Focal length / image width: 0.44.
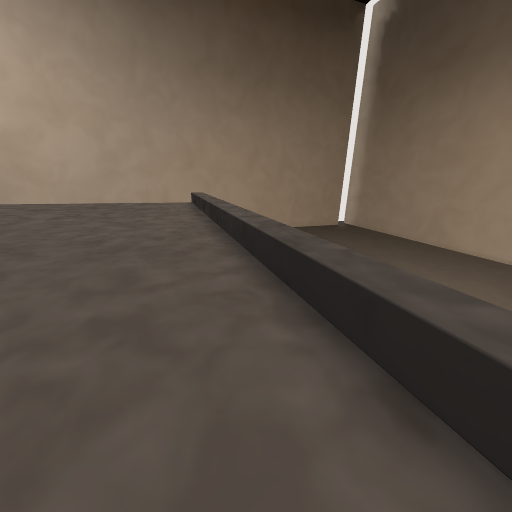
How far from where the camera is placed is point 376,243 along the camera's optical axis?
3.961 m

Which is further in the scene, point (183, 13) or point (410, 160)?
point (410, 160)

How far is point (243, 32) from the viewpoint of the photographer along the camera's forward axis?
3.813m

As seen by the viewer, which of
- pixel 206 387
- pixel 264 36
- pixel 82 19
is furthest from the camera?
pixel 264 36

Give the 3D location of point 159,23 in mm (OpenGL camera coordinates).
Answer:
(-1388, 3344, -3426)

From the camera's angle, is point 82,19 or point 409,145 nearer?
point 82,19

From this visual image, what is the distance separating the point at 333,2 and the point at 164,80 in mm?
3283

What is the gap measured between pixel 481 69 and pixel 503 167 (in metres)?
1.354

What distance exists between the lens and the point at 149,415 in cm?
12.7

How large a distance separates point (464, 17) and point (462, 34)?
202mm

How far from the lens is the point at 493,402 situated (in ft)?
0.345

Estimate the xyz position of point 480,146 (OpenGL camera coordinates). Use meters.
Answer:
(3.041, 1.483, -3.226)

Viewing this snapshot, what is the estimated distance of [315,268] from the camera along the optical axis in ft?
0.740

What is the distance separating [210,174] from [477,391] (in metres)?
4.527

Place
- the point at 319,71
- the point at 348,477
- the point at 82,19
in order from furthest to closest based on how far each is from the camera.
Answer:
1. the point at 319,71
2. the point at 82,19
3. the point at 348,477

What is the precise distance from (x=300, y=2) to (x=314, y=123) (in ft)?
5.960

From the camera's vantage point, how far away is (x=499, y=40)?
2960 millimetres

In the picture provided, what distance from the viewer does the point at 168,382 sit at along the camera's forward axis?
0.484 ft

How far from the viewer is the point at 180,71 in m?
3.677

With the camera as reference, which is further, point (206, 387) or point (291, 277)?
point (291, 277)

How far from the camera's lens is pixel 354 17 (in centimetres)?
433.9

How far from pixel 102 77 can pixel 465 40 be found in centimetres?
508.4

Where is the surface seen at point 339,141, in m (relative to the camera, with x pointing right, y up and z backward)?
(1.741, 2.388, -4.966)
